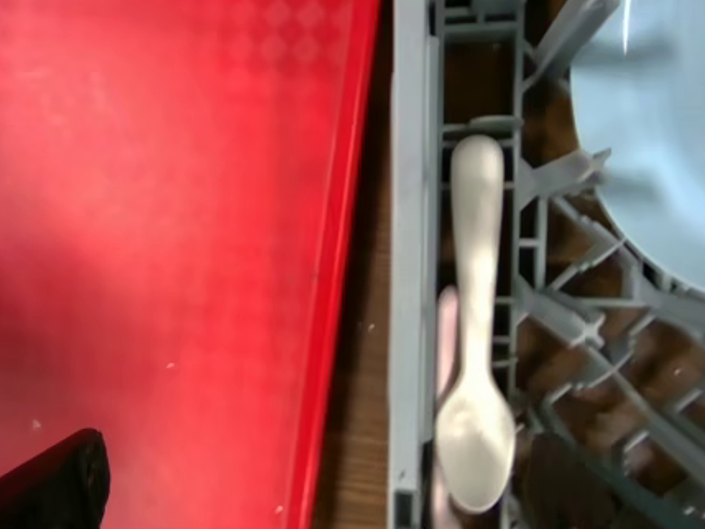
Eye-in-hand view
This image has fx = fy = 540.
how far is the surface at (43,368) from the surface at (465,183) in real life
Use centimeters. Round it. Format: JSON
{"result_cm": 26}
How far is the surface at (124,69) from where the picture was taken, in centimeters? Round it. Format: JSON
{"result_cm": 28}
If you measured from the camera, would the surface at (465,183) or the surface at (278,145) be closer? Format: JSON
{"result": "surface at (465,183)"}
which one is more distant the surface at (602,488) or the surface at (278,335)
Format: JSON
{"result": "surface at (278,335)"}
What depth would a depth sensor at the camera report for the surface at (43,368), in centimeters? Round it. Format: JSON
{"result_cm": 30}
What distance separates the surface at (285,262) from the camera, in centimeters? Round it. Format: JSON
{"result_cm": 28}
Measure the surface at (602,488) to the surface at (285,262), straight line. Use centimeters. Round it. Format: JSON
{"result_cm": 22}
